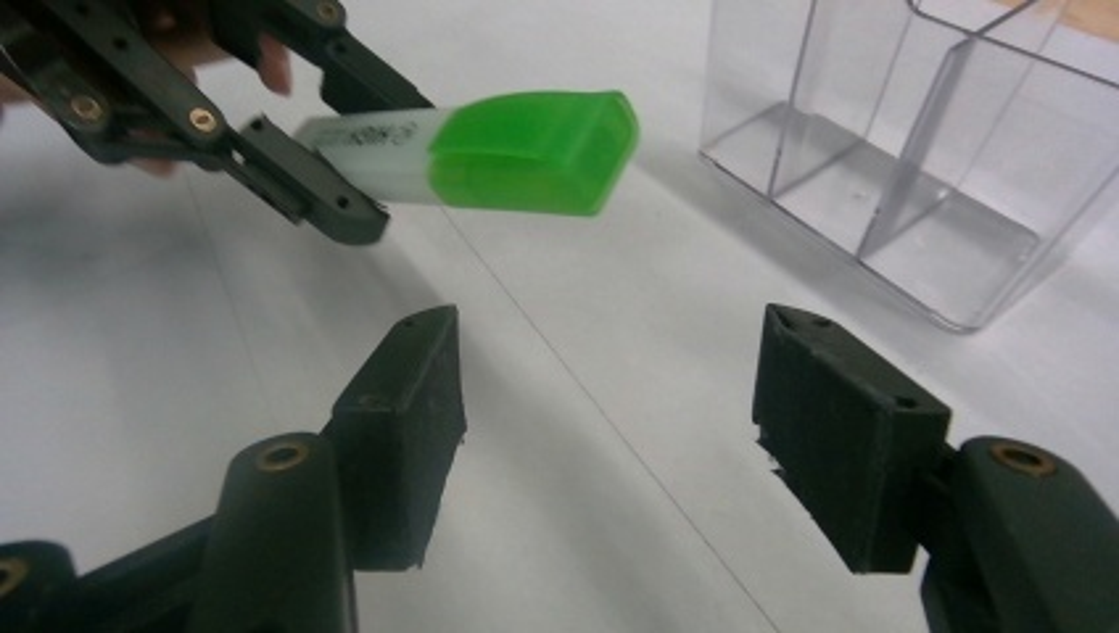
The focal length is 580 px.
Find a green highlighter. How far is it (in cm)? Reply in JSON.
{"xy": [526, 151], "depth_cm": 10.8}
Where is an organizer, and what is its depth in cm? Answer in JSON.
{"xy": [911, 117], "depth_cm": 15.5}
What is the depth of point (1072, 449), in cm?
15.7
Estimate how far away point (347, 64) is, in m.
0.16
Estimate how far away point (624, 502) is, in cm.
16.3
